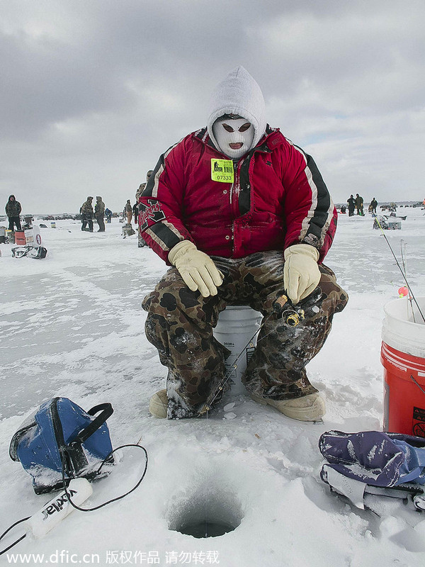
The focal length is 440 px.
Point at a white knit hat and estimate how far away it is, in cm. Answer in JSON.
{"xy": [239, 102], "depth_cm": 170.9}
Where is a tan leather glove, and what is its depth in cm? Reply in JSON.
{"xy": [300, 271], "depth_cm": 151.0}
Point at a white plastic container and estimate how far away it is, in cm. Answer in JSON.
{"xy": [238, 339], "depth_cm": 177.5}
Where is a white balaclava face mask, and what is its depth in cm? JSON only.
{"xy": [233, 135], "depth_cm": 174.9}
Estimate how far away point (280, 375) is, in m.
1.600
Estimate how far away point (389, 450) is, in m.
1.158
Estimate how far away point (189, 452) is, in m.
1.366
